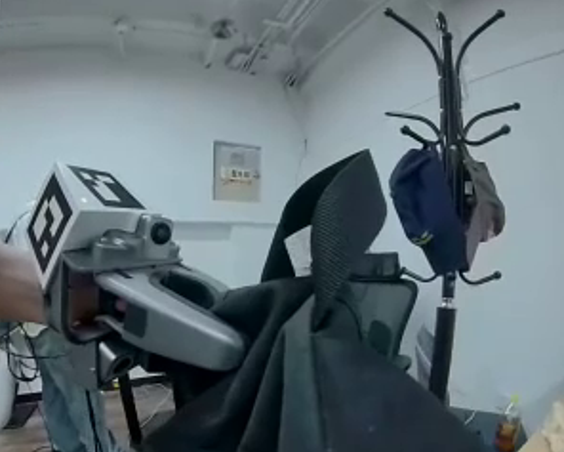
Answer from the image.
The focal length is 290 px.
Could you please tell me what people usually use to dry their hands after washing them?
A towel
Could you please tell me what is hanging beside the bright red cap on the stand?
There is no bright red cap on the stand; the caps there are dark blue and greyish brown.
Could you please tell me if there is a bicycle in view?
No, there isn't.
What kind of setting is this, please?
An indoor room with pale walls
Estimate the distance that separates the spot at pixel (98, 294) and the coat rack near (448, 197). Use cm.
62cm
